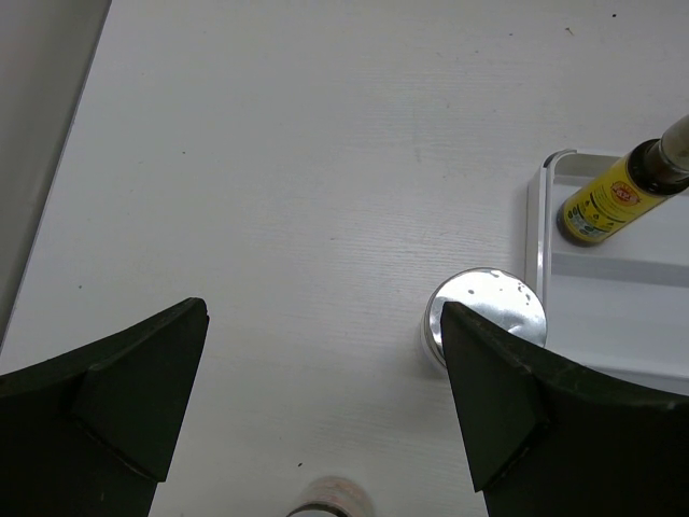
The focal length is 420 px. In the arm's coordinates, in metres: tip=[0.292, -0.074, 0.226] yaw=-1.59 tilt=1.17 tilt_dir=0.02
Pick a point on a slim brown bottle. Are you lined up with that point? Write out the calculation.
Slim brown bottle: pixel (651, 175)
Going straight down, the gripper lands at: (353, 355)
Gap right in the picture ≈ 0.179 m
Gap up in the picture ≈ 0.091 m
Picture right, in the arm's axes = (cos(yaw), sin(yaw)) = (cos(-1.59), sin(-1.59)) = (-0.019, -1.000)
Picture up, in the arm's axes = (-sin(yaw), cos(yaw)) = (1.000, -0.019)
Move = gap right × picture right + gap up × picture up = 0.179 × (-0.019, -1.000) + 0.091 × (1.000, -0.019) = (0.088, -0.181) m
New position = tip + move = (0.292, -0.074) + (0.088, -0.181) = (0.380, -0.255) m
Length of the move = √(0.088² + (-0.181)²) = 0.201 m
Lined up (within 0.02 m)? 0.201 ≥ 0.02, so no
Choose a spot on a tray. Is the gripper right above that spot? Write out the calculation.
Tray: pixel (614, 296)
Going straight down, the gripper lands at: (353, 355)
Gap right in the picture ≈ 0.209 m
Gap up in the picture ≈ 0.044 m
Picture right, in the arm's axes = (cos(yaw), sin(yaw)) = (cos(-1.59), sin(-1.59)) = (-0.019, -1.000)
Picture up, in the arm's axes = (-sin(yaw), cos(yaw)) = (1.000, -0.019)
Move = gap right × picture right + gap up × picture up = 0.209 × (-0.019, -1.000) + 0.044 × (1.000, -0.019) = (0.040, -0.210) m
New position = tip + move = (0.292, -0.074) + (0.040, -0.210) = (0.332, -0.284) m
Length of the move = √(0.040² + (-0.210)²) = 0.214 m
Lined up (within 0.02 m)? 0.214 ≥ 0.02, so no
